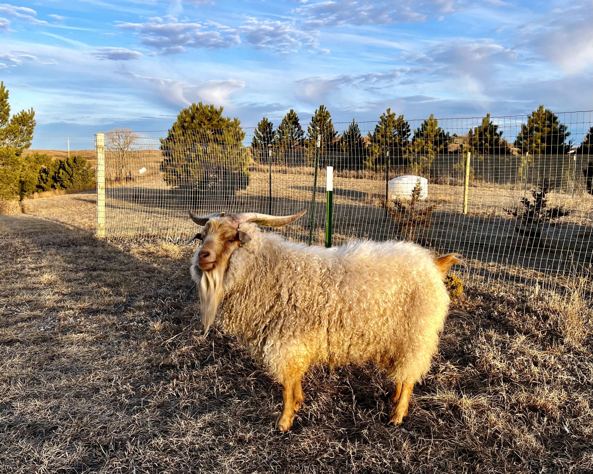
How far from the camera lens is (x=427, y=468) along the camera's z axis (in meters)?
2.54

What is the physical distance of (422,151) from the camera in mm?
14898

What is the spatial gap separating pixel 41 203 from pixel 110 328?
15.3 meters

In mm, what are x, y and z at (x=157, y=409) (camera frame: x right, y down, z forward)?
(-1121, 1395, 3127)

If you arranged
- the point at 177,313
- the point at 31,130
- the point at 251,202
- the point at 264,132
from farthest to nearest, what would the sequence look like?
the point at 264,132 → the point at 31,130 → the point at 251,202 → the point at 177,313

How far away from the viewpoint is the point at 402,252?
124 inches

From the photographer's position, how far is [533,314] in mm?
4531

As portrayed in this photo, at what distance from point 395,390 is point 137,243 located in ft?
22.5

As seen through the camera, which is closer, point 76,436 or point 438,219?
point 76,436

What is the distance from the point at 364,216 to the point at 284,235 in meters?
3.08

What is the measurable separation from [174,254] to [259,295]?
15.7ft

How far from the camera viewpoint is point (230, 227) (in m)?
3.01

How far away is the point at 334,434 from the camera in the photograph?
2.87 metres

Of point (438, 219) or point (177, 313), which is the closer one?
point (177, 313)

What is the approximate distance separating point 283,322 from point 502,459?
1740 mm

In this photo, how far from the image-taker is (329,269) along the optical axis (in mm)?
3076

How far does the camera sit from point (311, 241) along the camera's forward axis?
6105 millimetres

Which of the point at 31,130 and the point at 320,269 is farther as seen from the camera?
the point at 31,130

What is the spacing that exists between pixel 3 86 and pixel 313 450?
56.5 ft

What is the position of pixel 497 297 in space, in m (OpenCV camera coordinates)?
(2.68, 0.80, 5.16)

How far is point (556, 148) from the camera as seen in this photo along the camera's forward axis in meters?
6.84

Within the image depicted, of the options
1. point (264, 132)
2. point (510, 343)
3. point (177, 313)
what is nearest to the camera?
point (510, 343)

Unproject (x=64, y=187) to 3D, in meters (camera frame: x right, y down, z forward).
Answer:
(-12.99, -2.78, 21.62)
